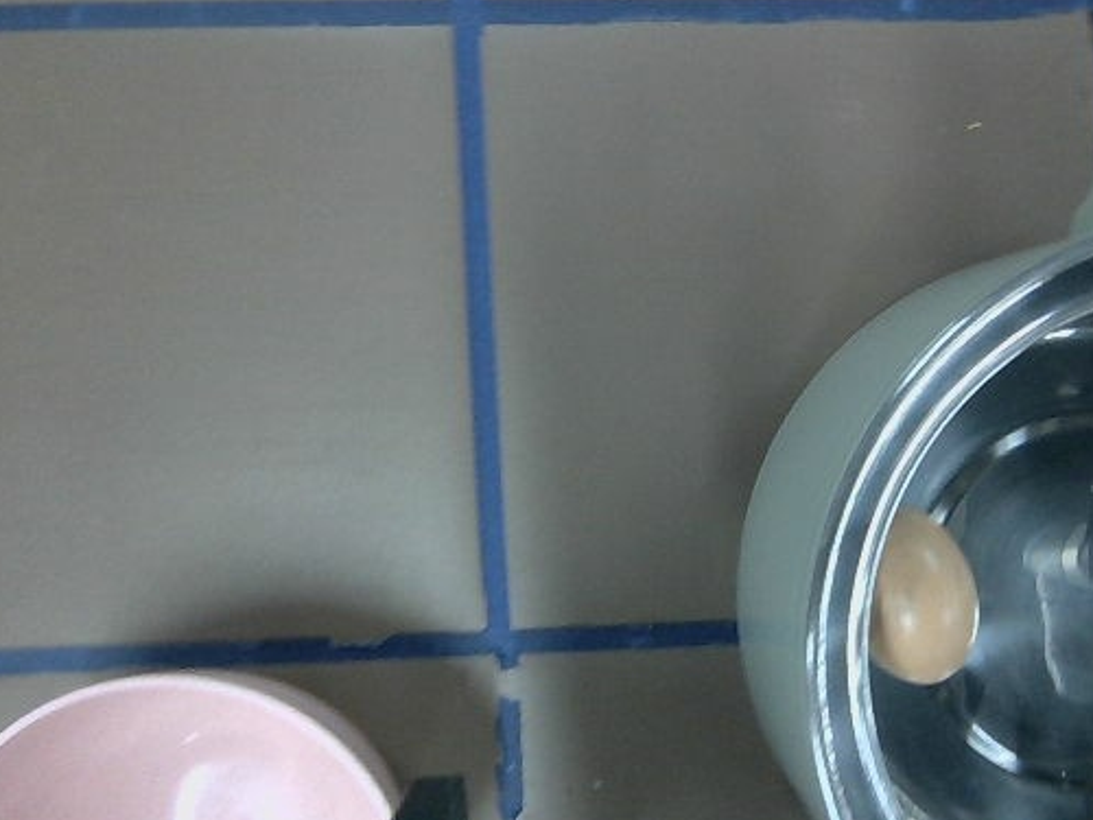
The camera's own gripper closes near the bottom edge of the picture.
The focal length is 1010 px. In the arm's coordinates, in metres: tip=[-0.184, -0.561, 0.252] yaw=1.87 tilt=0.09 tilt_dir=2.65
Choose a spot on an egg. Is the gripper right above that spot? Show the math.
Egg: pixel (925, 617)
Going straight down, the gripper lands at: (681, 553)
Error right in the picture ≈ 0.070 m
Error up in the picture ≈ -0.006 m
Picture right, in the arm's axes = (cos(yaw), sin(yaw)) = (cos(1.87), sin(1.87)) = (-0.295, 0.956)
Picture up, in the arm's axes = (-sin(yaw), cos(yaw)) = (-0.956, -0.295)
Move = error right × picture right + error up × picture up = 0.070 × (-0.295, 0.956) + (-0.006) × (-0.956, -0.295) = (-0.015, 0.069) m
Goal = tip + move = (-0.184, -0.561) + (-0.015, 0.069) = (-0.199, -0.492) m
Distance to move = √((-0.015)² + 0.069²) = 0.071 m
Lined up (within 0.02 m)? 0.071 ≥ 0.02, so no
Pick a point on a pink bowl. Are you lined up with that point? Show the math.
Pink bowl: pixel (171, 810)
Going straight down, the gripper lands at: (681, 553)
Error right in the picture ≈ -0.191 m
Error up in the picture ≈ -0.087 m
Picture right, in the arm's axes = (cos(yaw), sin(yaw)) = (cos(1.87), sin(1.87)) = (-0.295, 0.956)
Picture up, in the arm's axes = (-sin(yaw), cos(yaw)) = (-0.956, -0.295)
Move = error right × picture right + error up × picture up = -0.191 × (-0.295, 0.956) + (-0.087) × (-0.956, -0.295) = (0.140, -0.157) m
Goal = tip + move = (-0.184, -0.561) + (0.140, -0.157) = (-0.044, -0.718) m
Distance to move = √(0.140² + (-0.157)²) = 0.210 m
Lined up (within 0.02 m)? 0.210 ≥ 0.02, so no
